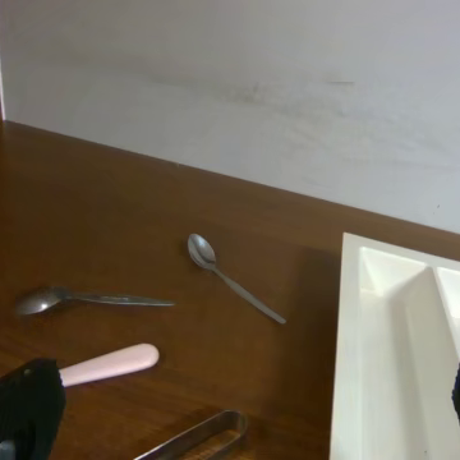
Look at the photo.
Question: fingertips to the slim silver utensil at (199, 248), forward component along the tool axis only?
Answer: 31.9 cm.

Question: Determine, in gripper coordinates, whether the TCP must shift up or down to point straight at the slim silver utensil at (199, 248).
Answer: Down.

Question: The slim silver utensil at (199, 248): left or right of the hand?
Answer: Left.

